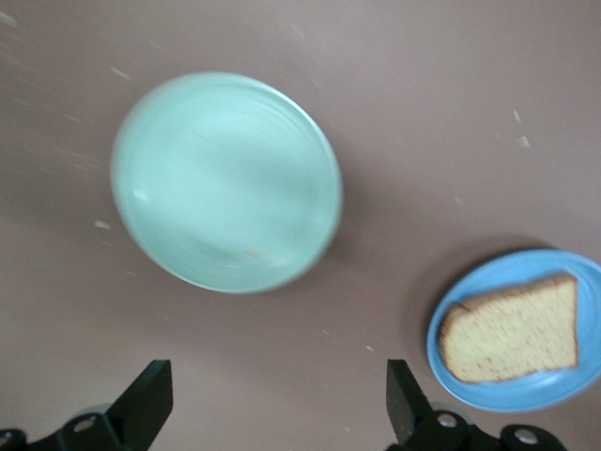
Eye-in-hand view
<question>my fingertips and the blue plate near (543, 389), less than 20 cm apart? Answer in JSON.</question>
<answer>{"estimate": false}</answer>
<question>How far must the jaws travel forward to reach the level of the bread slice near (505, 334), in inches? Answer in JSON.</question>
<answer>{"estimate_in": 8.1}</answer>
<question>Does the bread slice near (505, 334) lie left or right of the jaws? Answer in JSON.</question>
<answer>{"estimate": "right"}</answer>
